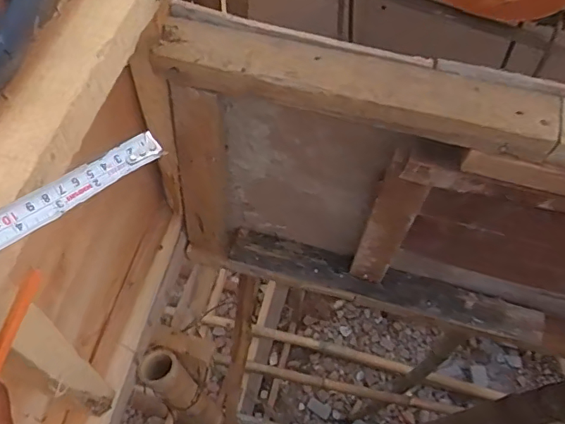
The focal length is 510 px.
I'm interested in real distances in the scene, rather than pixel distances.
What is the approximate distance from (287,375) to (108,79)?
2.464 metres

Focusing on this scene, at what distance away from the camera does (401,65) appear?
0.489m

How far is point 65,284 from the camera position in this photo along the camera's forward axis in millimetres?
578

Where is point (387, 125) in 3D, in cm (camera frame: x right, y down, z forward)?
(10.1, -8.4, 49.4)

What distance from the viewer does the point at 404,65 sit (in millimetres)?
489

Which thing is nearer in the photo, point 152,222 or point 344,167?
point 344,167

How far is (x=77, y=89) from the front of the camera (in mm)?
377

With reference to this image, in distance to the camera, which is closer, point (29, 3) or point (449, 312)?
point (29, 3)

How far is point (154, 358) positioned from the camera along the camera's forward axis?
0.834 meters

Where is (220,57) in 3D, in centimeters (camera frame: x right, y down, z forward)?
(-6.1, -15.2, 50.1)

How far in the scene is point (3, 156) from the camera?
343 mm

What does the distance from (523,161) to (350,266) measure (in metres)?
0.390

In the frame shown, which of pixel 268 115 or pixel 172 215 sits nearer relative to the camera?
pixel 268 115

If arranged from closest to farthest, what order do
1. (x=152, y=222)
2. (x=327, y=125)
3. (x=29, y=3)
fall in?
(x=29, y=3) → (x=327, y=125) → (x=152, y=222)

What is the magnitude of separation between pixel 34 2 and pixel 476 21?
0.361m

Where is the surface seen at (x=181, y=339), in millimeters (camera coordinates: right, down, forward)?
(-172, 217, 865)

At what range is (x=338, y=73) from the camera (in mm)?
488

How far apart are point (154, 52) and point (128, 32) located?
0.245 ft

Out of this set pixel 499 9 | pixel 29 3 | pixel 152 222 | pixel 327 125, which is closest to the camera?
pixel 29 3

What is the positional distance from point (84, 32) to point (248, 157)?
33.3cm

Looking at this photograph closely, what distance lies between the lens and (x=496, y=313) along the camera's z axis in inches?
31.72

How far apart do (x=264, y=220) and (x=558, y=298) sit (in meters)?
0.461

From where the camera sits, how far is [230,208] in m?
0.821
